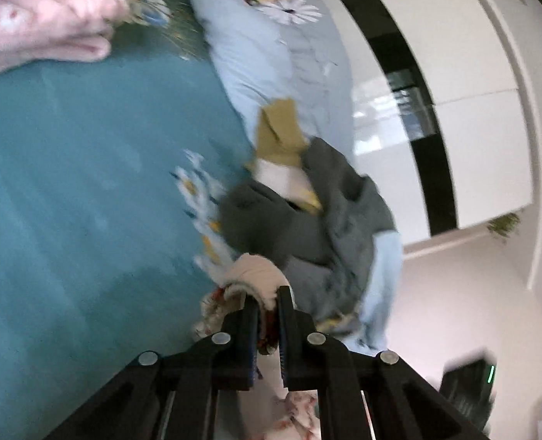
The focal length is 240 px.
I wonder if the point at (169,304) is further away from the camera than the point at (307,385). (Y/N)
Y

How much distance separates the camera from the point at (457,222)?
1561 mm

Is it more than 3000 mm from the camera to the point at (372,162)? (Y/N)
N

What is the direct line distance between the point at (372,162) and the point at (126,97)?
1683 mm

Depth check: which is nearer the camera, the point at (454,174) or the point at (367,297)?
the point at (367,297)

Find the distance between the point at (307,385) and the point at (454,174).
1999 mm

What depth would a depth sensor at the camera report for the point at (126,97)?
220 mm

